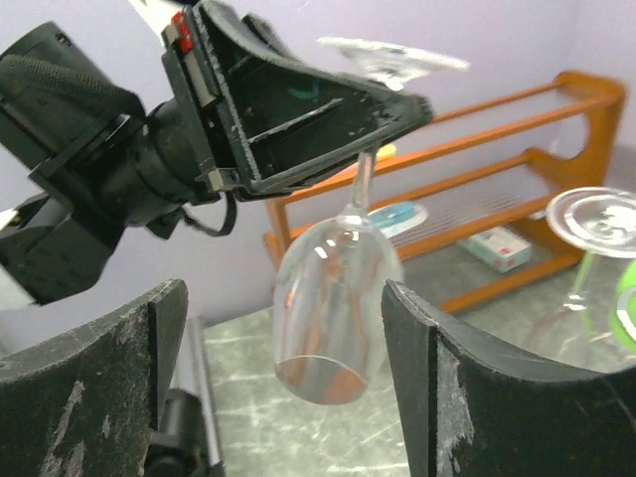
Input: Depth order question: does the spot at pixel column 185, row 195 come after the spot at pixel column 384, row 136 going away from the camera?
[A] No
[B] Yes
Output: B
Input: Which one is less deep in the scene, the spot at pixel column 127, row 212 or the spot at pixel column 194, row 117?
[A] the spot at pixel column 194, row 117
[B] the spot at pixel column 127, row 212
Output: A
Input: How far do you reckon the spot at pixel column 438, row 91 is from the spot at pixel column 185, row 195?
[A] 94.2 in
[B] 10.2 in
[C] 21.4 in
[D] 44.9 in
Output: C
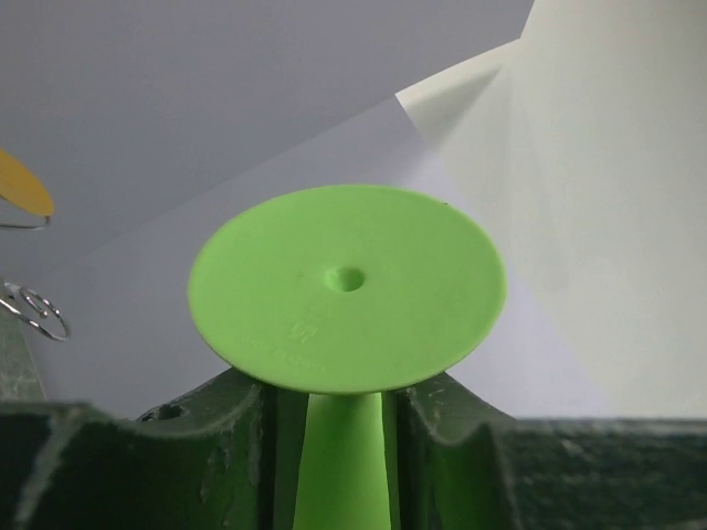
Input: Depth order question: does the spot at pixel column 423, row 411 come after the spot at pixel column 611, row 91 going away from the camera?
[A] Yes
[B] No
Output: B
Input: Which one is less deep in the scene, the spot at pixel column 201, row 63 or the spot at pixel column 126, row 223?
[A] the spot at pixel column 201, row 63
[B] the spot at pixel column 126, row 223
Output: A
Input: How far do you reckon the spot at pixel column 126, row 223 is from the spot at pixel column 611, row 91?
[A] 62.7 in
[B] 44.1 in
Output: B
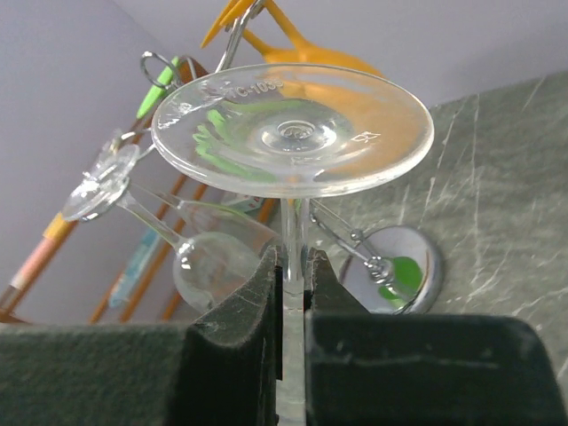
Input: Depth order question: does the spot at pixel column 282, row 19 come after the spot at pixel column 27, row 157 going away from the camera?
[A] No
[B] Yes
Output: A
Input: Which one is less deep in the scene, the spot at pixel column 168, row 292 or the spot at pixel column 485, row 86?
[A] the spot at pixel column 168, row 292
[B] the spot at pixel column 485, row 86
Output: B
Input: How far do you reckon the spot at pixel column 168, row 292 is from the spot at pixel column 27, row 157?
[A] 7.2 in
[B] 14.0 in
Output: B
